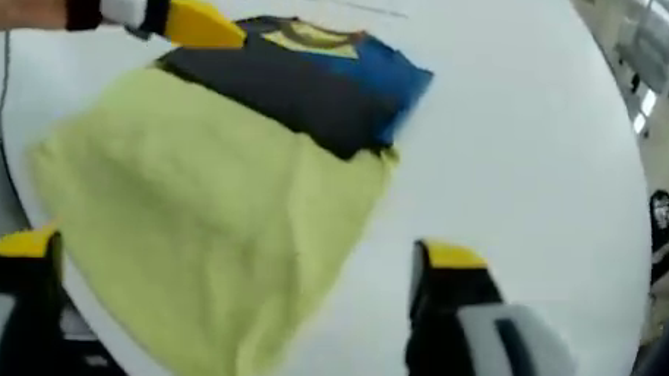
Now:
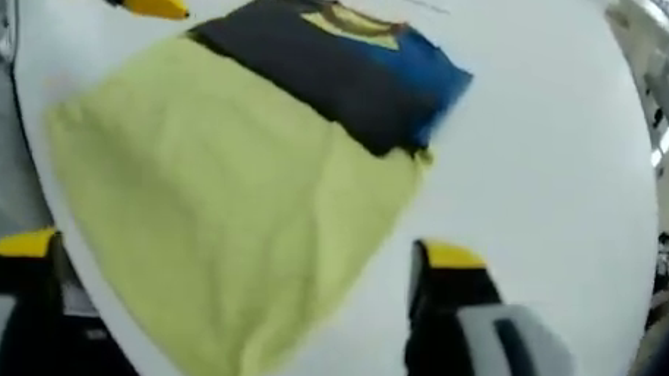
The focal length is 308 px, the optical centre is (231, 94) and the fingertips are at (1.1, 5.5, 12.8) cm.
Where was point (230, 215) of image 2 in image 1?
[212, 230]
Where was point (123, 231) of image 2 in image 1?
[112, 254]
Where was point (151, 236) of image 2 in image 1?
[138, 256]
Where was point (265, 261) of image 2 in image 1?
[248, 270]
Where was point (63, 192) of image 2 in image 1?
[51, 222]
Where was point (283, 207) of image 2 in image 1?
[259, 218]
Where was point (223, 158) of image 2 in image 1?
[198, 177]
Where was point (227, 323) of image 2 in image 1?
[218, 328]
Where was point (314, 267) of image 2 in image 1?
[293, 272]
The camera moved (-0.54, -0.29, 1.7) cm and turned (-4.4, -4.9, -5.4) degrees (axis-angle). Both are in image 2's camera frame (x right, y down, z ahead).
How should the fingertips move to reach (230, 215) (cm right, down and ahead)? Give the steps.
Match in image 1: (212, 230)
Lens distortion: too large to triangulate
Estimated depth ≈ 21.9 cm
Right of the camera ≈ -0.1 cm
Down from the camera ≈ 9.1 cm
Offset = (right, down, depth) - fingertips = (-0.1, 9.1, 21.9) - (1.1, 5.5, 12.8) = (-1.2, 3.6, 9.1) cm
Would the fingertips close on that exact spot? no
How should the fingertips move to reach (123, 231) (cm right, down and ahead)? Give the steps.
Match in image 1: (112, 254)
Lens distortion: too large to triangulate
Estimated depth ≈ 21.8 cm
Right of the camera ≈ -8.6 cm
Down from the camera ≈ 11.0 cm
Offset = (right, down, depth) - fingertips = (-8.6, 11.0, 21.8) - (1.1, 5.5, 12.8) = (-9.7, 5.5, 9.0) cm
Would the fingertips close on that exact spot? no
